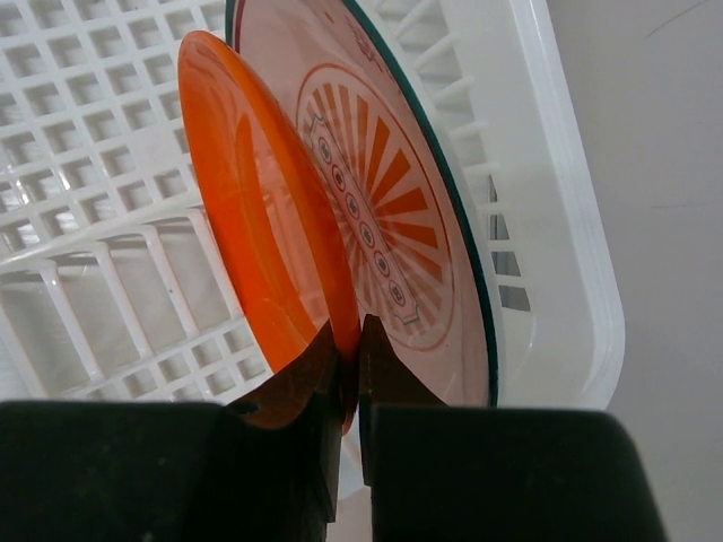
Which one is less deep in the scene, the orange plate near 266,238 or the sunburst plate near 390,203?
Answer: sunburst plate
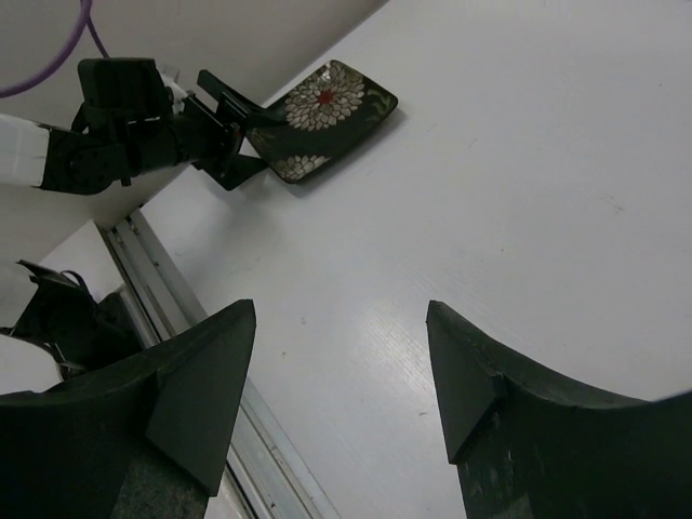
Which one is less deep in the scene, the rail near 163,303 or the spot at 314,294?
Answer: spot at 314,294
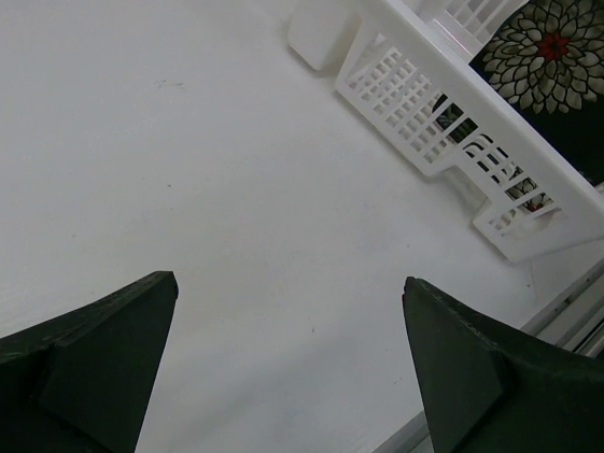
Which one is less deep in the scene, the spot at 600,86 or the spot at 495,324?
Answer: spot at 495,324
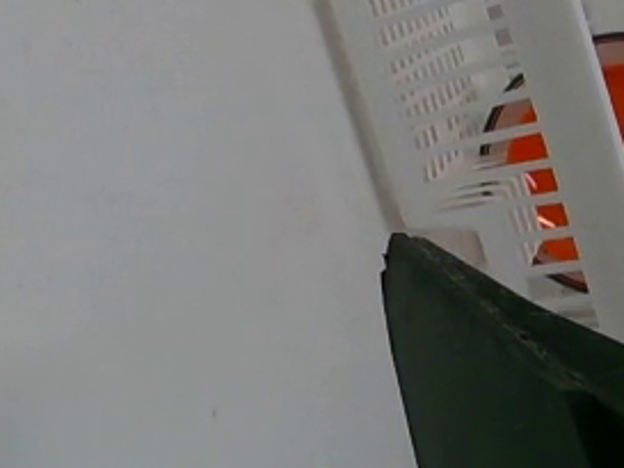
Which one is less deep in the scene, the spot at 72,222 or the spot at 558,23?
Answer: spot at 72,222
